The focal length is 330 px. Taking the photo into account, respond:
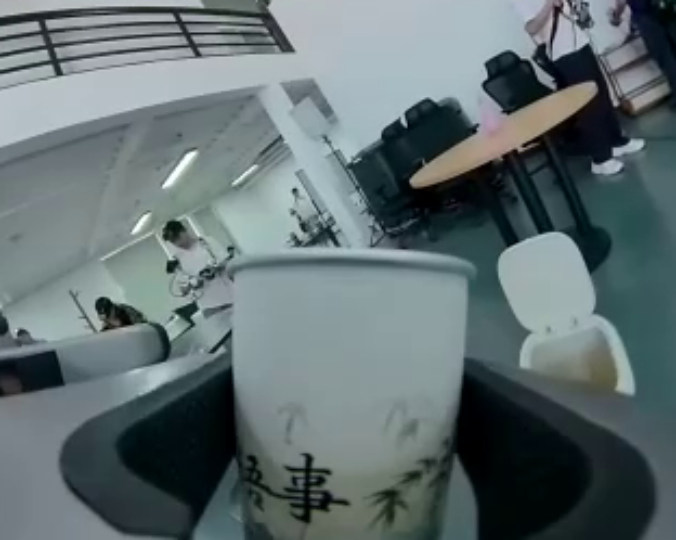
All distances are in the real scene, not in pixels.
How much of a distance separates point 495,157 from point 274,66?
3411 mm

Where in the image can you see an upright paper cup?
(349,426)

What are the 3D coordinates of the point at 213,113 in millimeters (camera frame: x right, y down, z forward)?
(-1641, -1974, 3779)

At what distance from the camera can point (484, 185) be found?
156.2cm

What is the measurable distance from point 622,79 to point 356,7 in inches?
115.26

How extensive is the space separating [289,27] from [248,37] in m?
0.631

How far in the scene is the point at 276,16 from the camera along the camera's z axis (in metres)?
3.553

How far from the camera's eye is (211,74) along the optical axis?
275.4 cm

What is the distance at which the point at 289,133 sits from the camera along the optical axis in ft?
11.310

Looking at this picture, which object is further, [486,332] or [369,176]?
[369,176]

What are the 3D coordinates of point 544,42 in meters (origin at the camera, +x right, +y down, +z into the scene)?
(1.409, -1.468, 1.632)

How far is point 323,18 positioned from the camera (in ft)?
10.688

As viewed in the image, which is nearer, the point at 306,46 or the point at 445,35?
the point at 445,35

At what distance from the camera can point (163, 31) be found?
2.649 m

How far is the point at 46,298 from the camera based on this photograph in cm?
558.6

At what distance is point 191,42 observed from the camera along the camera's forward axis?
9.312ft

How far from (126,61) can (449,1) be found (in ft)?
10.697

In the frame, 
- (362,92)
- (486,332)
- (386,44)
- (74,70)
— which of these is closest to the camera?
(486,332)
